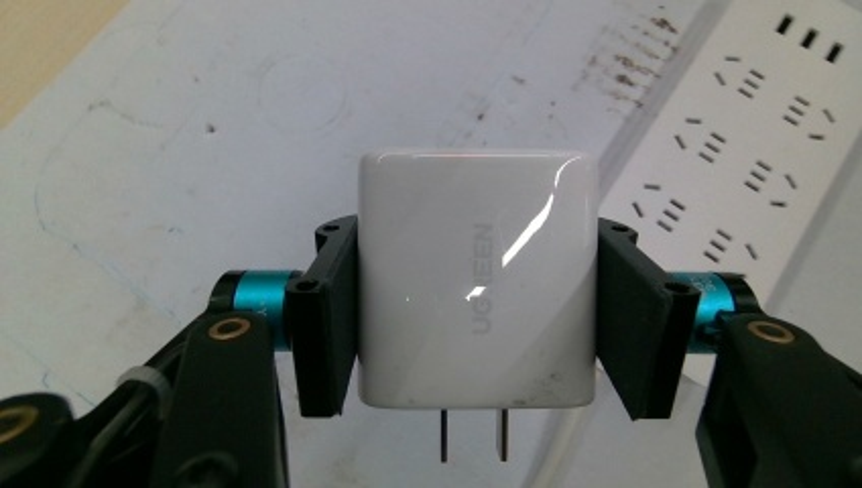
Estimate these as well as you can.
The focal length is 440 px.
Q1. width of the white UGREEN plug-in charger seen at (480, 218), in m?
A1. 0.050 metres

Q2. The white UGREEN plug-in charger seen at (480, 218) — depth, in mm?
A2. 93 millimetres

